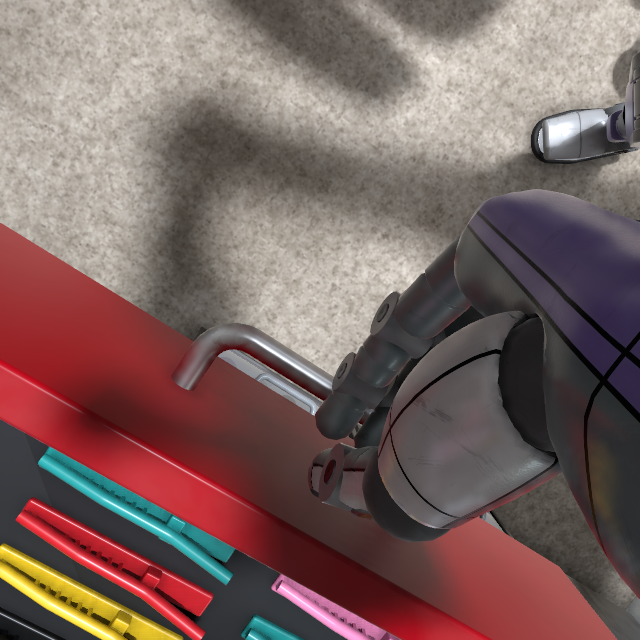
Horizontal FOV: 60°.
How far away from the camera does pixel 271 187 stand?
35.64 inches

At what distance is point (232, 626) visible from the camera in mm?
295

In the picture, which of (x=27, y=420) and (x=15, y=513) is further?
(x=15, y=513)

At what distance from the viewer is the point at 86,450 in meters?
0.163

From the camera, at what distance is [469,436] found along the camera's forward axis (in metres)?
0.090

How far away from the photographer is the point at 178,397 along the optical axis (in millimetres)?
210

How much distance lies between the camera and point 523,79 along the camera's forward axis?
2.963 ft

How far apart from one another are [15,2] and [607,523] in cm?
103.0

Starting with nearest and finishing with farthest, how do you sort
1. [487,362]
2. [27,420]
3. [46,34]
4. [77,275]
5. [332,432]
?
[487,362] < [27,420] < [332,432] < [77,275] < [46,34]

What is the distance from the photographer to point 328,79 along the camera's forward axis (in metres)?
0.880

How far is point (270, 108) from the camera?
0.882m

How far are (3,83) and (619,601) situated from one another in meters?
1.452

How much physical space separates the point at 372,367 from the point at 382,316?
0.017 metres

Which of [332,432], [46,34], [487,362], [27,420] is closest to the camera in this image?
[487,362]

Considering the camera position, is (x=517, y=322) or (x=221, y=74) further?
(x=221, y=74)

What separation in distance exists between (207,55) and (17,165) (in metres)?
0.344

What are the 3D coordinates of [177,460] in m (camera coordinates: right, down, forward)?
(-0.043, 0.043, 0.168)

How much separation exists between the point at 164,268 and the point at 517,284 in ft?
2.867

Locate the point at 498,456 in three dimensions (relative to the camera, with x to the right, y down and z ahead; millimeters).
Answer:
(29, 22, 89)

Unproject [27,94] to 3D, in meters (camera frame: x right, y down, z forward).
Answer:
(-0.449, -0.346, 0.851)

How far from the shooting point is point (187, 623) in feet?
0.874

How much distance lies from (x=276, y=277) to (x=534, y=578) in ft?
2.330

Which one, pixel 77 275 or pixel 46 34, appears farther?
pixel 46 34
